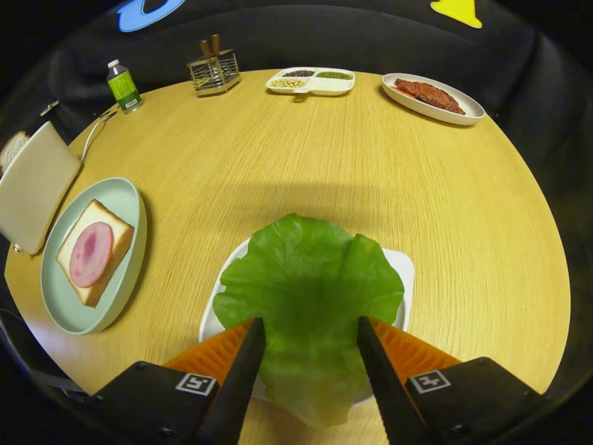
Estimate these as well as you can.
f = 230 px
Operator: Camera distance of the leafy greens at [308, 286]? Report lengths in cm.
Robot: 15.0
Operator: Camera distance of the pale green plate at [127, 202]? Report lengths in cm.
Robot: 21.7
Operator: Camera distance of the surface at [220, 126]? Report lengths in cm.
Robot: 31.5
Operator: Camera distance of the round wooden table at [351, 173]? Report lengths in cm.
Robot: 23.3
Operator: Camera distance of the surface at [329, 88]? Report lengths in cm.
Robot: 34.0
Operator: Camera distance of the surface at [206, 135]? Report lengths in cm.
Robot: 30.4
